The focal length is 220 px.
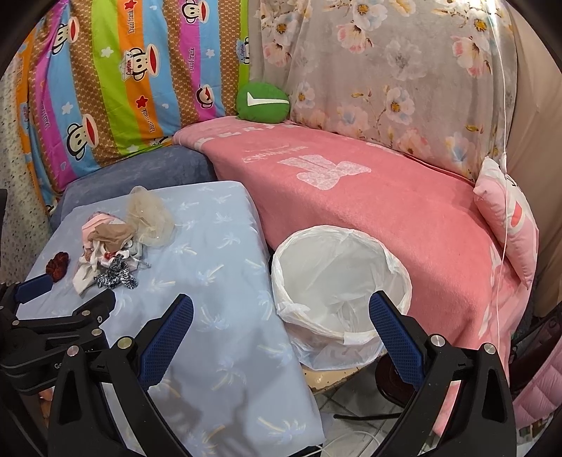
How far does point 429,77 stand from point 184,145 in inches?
48.38

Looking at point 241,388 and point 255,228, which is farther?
point 255,228

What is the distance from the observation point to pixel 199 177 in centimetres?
89.1

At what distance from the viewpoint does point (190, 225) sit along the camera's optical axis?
1.507 feet

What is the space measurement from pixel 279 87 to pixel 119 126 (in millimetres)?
1010

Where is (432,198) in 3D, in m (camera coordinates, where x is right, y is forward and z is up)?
(0.452, 0.538, 0.116)

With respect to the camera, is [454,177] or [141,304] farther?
[454,177]

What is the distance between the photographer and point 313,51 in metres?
0.864

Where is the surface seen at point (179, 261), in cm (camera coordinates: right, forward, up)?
(-19.0, 36.9, -4.6)

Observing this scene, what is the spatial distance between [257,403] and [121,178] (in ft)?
3.054

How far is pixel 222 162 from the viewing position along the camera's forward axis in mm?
769

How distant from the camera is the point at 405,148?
0.852m

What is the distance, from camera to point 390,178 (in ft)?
2.050

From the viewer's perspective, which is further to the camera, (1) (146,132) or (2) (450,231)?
(1) (146,132)

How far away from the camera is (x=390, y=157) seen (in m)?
0.798

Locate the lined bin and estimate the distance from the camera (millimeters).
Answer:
(339, 278), 500 millimeters

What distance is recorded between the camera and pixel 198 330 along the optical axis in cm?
26.8

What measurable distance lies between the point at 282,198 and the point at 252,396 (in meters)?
0.471
